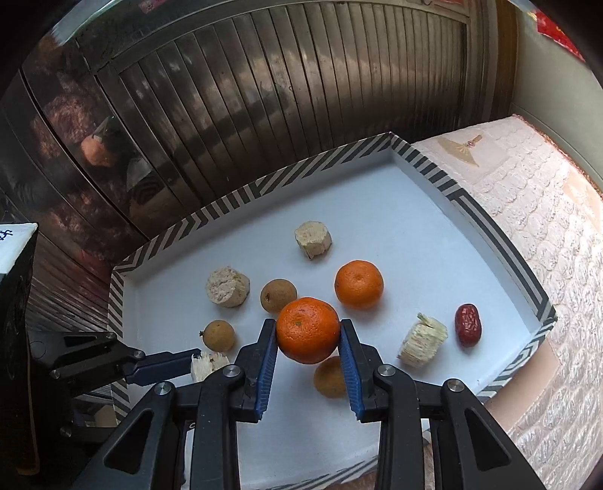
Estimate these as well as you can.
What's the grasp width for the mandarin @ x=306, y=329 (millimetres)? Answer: 31
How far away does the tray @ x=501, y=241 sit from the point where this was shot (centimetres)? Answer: 12.4
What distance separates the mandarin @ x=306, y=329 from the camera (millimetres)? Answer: 105
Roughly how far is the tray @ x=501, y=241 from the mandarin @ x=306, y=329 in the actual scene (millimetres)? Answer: 153
